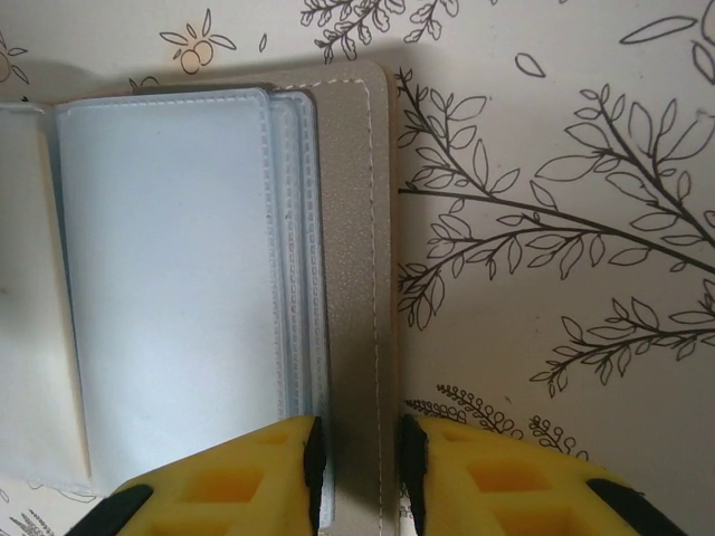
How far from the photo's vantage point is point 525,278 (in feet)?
0.255

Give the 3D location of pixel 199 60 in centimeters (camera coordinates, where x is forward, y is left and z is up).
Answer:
(9.3, 3.5, 4.4)

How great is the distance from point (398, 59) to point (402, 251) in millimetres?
35

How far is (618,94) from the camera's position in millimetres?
68

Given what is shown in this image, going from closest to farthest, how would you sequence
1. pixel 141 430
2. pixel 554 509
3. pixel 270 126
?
pixel 554 509
pixel 270 126
pixel 141 430

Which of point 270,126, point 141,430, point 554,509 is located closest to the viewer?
point 554,509

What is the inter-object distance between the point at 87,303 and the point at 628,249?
4.47 inches

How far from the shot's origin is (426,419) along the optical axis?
8.5 centimetres

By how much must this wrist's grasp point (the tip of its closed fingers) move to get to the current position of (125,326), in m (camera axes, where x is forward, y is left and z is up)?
(0.007, 0.055, 0.022)

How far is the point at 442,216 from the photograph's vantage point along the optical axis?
0.265 ft

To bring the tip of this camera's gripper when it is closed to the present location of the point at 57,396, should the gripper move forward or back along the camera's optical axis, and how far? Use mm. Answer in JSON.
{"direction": "forward", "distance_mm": 18}

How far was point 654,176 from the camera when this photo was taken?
0.223ft

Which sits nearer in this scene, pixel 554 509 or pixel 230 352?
pixel 554 509

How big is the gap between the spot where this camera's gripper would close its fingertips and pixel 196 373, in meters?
0.040

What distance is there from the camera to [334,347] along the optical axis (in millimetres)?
87

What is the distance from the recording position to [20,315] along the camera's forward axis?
10.8 cm

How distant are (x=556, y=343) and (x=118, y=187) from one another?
93mm

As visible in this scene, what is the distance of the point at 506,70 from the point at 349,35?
0.030 metres

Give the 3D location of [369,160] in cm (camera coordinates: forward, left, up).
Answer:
(7.8, -0.1, 1.9)

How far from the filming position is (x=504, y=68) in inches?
2.86

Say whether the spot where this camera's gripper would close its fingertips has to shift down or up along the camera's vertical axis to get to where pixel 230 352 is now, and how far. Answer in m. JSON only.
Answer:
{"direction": "up", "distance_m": 0.018}

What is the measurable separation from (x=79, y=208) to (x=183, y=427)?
0.055 metres

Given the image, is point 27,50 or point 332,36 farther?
point 27,50

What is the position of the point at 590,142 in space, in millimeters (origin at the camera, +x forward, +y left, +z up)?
(70, -37, 20)

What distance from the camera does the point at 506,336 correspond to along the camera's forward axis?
0.081 metres

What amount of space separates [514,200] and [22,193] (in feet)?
0.354

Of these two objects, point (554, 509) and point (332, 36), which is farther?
point (332, 36)
